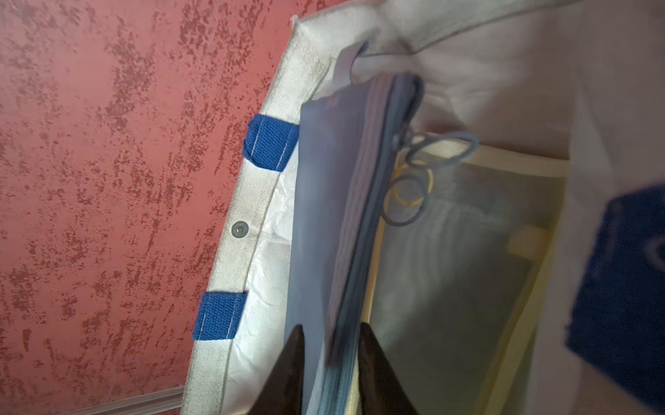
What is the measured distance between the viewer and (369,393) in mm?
72

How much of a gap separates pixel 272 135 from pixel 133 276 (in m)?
0.292

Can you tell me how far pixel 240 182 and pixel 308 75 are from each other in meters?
0.089

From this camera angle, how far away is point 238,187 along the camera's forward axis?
0.603 ft

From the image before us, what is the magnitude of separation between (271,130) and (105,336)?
0.453 meters

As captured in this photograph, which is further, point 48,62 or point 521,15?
point 48,62

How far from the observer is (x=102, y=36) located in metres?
0.156

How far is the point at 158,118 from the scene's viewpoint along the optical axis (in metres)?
0.202

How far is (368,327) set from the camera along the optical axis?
9.2 cm

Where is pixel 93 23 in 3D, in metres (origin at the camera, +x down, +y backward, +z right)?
(-0.114, -0.151, -0.160)

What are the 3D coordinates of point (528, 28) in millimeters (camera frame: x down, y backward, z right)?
(-62, -88, 73)

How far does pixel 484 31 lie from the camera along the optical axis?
0.317 feet

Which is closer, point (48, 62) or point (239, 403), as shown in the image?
point (48, 62)

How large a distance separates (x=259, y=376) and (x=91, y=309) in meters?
0.289

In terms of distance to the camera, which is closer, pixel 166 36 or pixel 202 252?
pixel 166 36

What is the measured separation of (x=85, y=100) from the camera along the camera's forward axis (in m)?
0.175

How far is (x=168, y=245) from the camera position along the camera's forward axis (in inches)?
11.77

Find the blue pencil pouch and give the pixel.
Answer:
[329,196]
